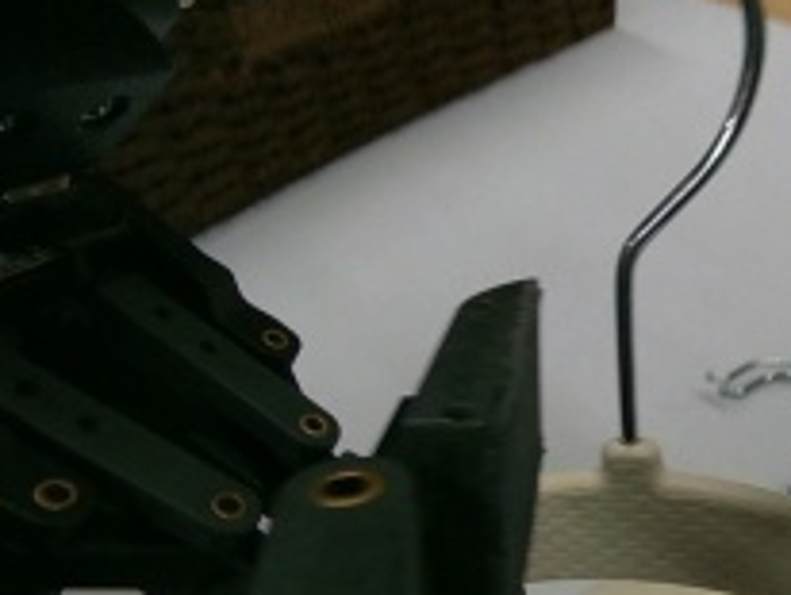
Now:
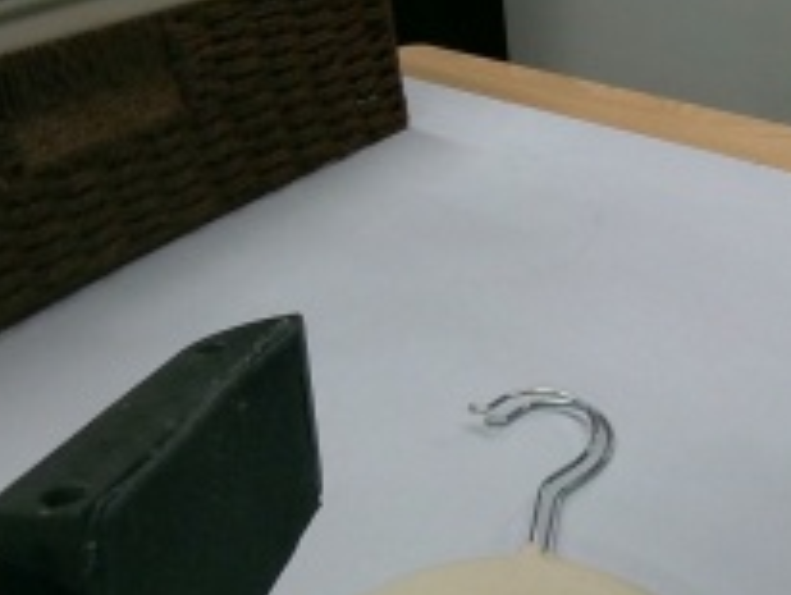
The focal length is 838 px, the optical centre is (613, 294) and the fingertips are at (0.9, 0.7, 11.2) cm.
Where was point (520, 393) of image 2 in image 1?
[762, 364]
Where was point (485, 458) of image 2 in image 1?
[721, 431]
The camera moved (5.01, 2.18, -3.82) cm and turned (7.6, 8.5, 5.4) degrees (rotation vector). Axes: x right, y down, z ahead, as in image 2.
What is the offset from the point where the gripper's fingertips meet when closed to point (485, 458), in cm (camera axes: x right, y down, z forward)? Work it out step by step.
Match in image 1: (721, 431)
Lens distortion: small
Without the rotation = (721, 431) rotated by (-7.6, -8.5, -5.4) degrees = (615, 541)
Parallax in x = 615 - 485 = 130 px
Pixels from centre = 615 - 613 = 2 px
Depth = (focal length × move right - pixels from centre × move ahead) / parallax = (838 × 5.01 - 2 × (-3.82)) / 130 = (4198.38 - (-7.64)) / 130 = 4206.02 / 130 = 32.4 cm
Right of the camera = (x - centre x) × depth / focal length = (485 - 613) × 32.4 / 838 = -4.9 cm
Down from the camera = (y - centre y) × depth / focal length = (458 - 294) × 32.4 / 838 = 6.3 cm
Offset = (right, down, depth) - fingertips = (-4.9, 6.3, 32.4) - (0.9, 0.7, 11.2) = (-5.8, 5.6, 21.2) cm
Would closing now pinch that exact spot? no
